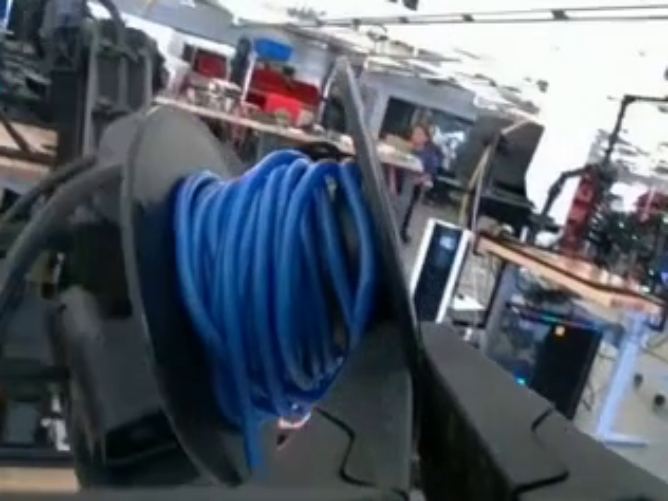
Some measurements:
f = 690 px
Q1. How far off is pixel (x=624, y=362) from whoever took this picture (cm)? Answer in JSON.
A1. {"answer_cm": 348}

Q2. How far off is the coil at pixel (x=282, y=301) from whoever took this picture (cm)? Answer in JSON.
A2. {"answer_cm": 11}

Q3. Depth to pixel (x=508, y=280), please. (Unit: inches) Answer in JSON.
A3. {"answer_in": 154}

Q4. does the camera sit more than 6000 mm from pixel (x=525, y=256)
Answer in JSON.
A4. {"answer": false}

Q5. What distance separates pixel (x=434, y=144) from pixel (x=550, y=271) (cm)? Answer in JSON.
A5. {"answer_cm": 239}

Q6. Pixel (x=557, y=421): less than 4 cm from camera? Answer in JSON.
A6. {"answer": false}

